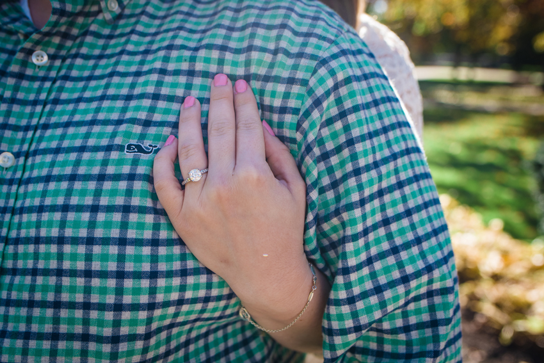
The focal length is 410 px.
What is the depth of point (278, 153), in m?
0.282
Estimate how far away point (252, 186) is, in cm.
25.9
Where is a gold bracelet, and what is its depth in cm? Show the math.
Position in the image: (258, 326)
Edge pixels: (253, 324), (317, 288)
Apparent size = sqrt((317 - 253)**2 + (324 - 288)**2) = 73 px
Actual size ~ 5.6 cm
Distance from the camera = focal length * actual size / apparent size = 410 * 5.6 / 73 = 31.5 cm
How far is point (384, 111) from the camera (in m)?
0.292
